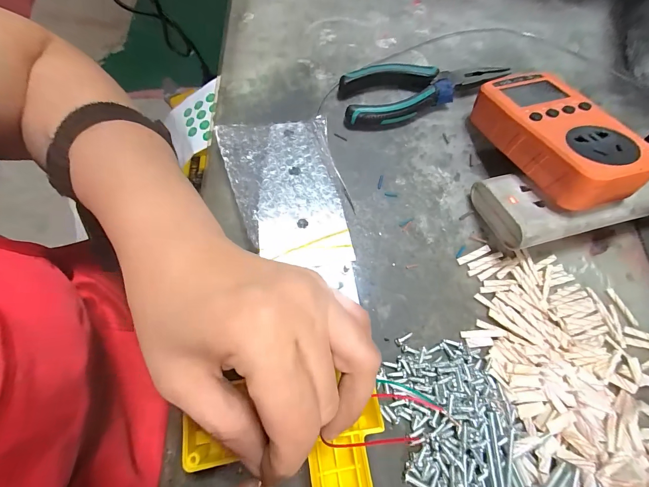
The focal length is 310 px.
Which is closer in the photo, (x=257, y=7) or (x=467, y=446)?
(x=467, y=446)

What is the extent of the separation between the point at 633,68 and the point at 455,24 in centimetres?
18.2

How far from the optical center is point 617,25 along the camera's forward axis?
0.328 m

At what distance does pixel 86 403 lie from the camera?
19.4cm

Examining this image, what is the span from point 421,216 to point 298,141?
11.9cm

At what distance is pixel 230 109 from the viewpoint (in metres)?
0.280

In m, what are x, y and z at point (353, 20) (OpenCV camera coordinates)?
(0.029, -0.226, 0.315)

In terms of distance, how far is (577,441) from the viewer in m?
0.206

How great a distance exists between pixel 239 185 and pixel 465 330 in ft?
0.667

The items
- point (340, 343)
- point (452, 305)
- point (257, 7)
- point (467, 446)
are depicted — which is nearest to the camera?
point (340, 343)

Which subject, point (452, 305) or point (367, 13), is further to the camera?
point (367, 13)

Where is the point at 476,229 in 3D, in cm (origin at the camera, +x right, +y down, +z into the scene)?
(12.6, -1.1, 25.7)

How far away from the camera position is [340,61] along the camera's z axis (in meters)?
0.300

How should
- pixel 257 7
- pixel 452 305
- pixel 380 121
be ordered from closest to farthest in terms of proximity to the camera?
pixel 452 305 < pixel 380 121 < pixel 257 7

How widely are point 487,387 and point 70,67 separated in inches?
14.55

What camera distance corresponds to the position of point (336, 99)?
29.0 centimetres

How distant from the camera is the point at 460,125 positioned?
288 millimetres

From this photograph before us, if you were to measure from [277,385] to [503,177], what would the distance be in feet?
0.773

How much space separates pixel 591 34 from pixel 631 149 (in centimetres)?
21.9

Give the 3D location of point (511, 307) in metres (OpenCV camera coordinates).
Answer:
(0.142, 0.049, 0.235)

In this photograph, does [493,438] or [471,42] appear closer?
[493,438]

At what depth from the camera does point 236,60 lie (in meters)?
0.296

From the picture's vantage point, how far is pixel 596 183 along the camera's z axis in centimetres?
19.6
